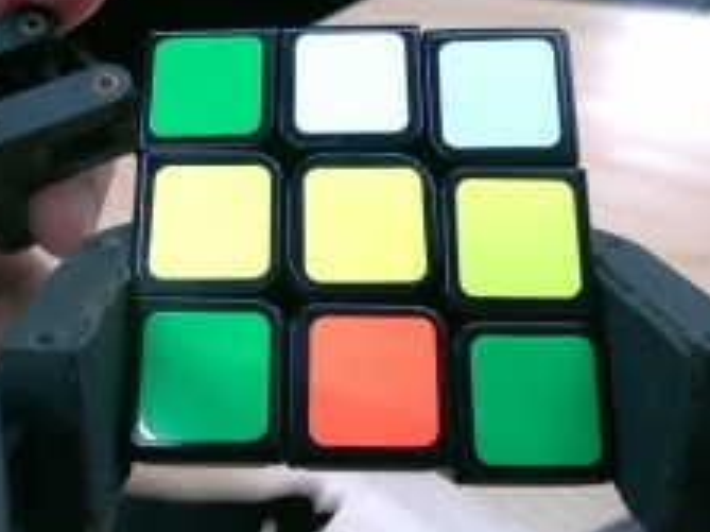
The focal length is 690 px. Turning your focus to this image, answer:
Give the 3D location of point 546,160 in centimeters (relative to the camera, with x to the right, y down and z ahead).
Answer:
(2.2, -1.2, 8.2)

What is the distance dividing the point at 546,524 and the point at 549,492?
1.1 cm

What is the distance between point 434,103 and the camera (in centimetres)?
8.2

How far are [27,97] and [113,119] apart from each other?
0.054ft

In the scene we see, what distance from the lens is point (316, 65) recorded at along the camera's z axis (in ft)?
0.272

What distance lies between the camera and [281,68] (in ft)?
0.273

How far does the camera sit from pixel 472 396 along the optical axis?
77 mm

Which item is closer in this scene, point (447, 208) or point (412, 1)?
point (447, 208)

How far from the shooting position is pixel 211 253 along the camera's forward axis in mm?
80

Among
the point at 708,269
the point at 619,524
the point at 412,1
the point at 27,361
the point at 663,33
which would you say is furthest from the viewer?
the point at 412,1

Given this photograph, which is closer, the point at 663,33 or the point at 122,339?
the point at 122,339

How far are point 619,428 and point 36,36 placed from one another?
0.408 ft

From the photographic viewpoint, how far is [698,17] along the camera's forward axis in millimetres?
479

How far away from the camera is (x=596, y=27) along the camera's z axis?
1.621 feet

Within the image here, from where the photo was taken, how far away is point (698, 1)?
177.2 cm

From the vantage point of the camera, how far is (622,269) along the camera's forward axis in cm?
8.3

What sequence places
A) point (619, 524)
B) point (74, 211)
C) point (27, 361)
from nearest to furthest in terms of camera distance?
point (27, 361) < point (74, 211) < point (619, 524)

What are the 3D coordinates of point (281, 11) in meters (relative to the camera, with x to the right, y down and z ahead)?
(-0.138, -0.478, 1.267)

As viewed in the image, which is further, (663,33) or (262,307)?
(663,33)

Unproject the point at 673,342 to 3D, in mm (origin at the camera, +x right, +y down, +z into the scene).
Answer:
(30, 7, 69)

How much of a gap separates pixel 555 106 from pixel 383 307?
31 mm

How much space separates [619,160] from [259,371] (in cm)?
32.8
